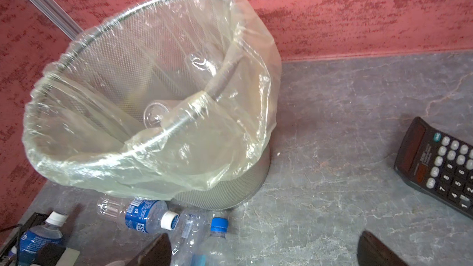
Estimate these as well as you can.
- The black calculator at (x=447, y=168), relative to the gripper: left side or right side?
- right
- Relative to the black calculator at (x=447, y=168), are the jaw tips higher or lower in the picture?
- lower
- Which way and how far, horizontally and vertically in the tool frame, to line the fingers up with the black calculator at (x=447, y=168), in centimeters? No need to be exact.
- 31 cm to the right, 11 cm down
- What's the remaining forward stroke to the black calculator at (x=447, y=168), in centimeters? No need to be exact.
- 21 cm
